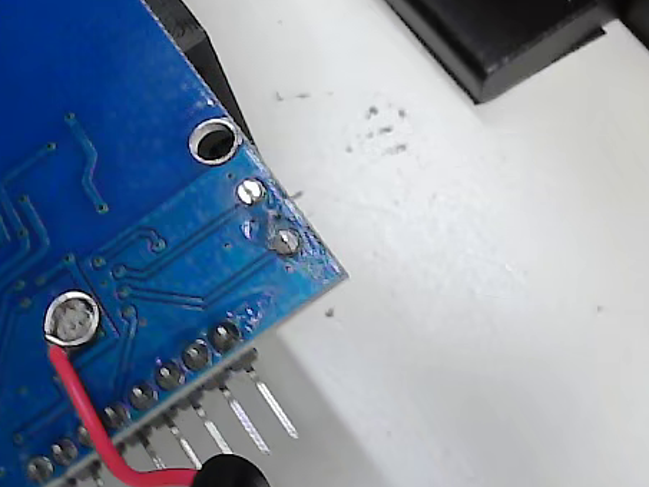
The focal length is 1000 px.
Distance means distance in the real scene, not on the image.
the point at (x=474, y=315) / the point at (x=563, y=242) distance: 3 centimeters
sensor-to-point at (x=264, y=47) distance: 24 centimeters
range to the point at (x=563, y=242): 21 centimeters
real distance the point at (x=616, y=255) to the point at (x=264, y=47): 10 centimeters
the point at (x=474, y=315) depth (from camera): 21 centimeters
